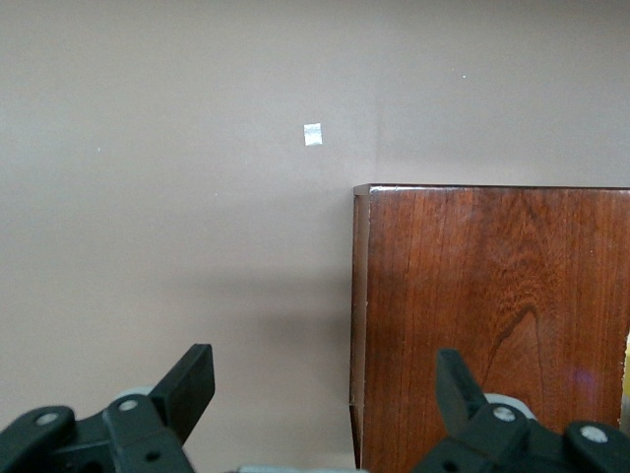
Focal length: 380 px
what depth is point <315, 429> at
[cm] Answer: roughly 60.1 cm
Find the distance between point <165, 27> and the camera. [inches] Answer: roughly 20.9 in
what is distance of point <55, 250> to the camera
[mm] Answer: roughly 570 mm
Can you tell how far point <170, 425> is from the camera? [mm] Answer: roughly 115 mm
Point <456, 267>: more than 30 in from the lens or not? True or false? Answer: false
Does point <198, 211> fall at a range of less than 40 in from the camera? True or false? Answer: true
